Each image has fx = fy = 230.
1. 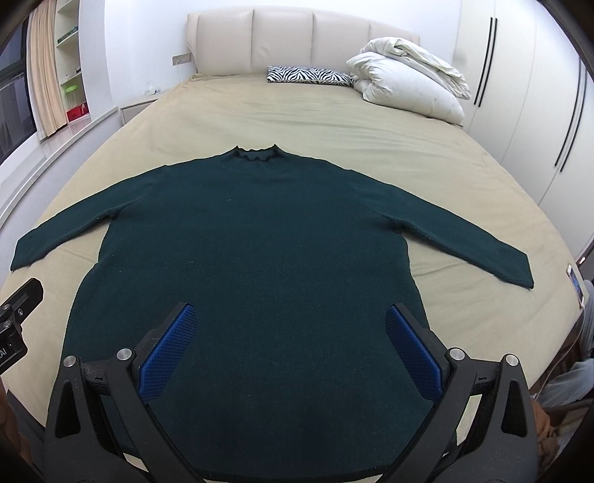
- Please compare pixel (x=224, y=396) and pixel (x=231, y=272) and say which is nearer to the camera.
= pixel (x=224, y=396)
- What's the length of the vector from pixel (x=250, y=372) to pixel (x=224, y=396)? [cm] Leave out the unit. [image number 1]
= 2
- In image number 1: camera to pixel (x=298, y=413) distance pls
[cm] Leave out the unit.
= 10
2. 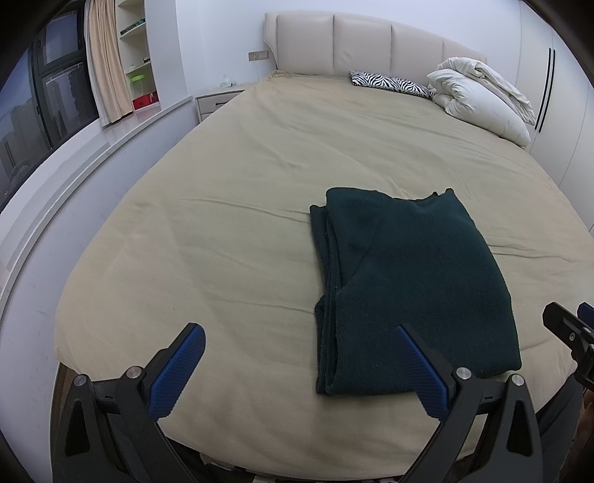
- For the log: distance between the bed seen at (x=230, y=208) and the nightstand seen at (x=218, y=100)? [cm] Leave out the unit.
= 189
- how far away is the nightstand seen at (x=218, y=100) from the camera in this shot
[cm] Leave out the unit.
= 158
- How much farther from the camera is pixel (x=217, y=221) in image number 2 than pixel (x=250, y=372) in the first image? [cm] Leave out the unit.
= 19
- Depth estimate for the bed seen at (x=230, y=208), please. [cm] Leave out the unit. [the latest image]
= 32
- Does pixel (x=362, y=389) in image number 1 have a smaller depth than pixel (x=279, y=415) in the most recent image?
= yes
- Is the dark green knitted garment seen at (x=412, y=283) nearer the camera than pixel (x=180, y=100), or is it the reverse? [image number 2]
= dark green knitted garment seen at (x=412, y=283)
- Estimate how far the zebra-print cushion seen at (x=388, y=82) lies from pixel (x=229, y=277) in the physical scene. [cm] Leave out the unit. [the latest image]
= 164
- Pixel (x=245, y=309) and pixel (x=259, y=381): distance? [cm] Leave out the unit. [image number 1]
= 5
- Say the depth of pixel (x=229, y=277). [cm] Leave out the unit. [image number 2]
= 25
